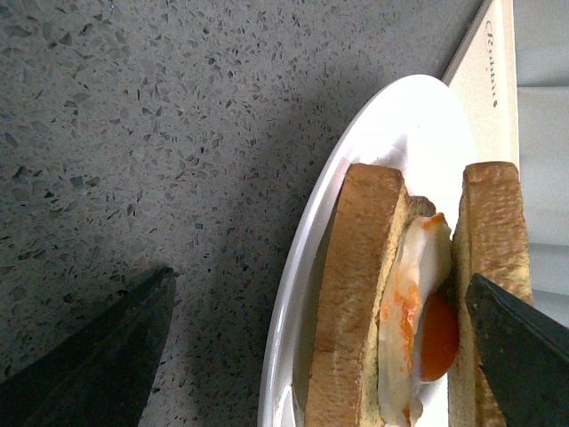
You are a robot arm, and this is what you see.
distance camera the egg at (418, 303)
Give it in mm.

127mm.

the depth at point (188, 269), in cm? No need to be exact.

10cm.

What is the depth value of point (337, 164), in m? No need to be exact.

0.10m.

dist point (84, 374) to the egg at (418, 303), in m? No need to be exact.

0.11m.

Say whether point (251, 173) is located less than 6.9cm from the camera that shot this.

No.

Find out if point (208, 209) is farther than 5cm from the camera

Yes.

